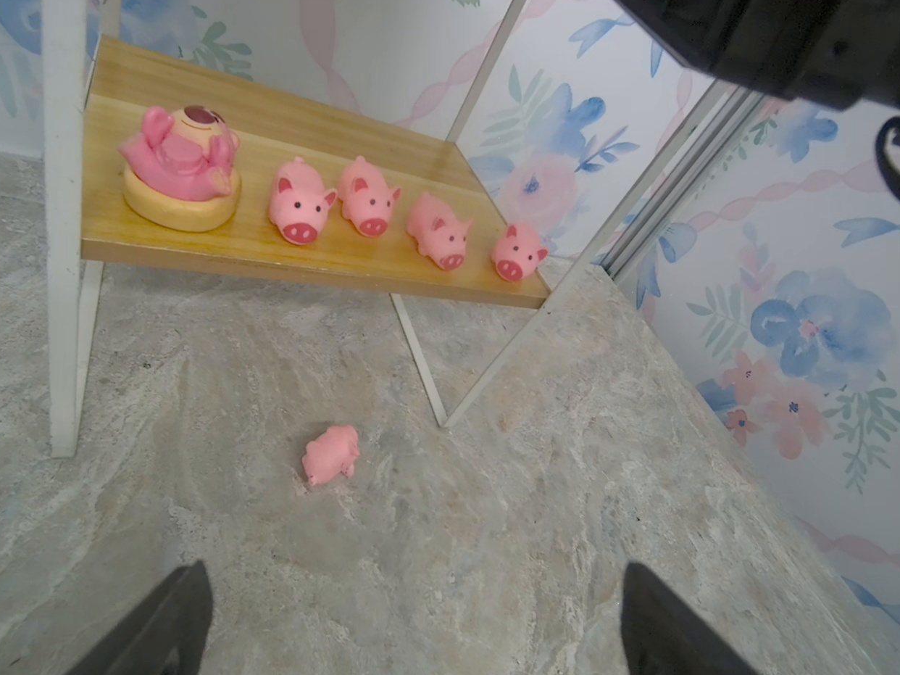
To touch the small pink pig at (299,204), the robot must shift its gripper 0.06 metres to the left, 0.02 metres up and 0.19 metres forward.
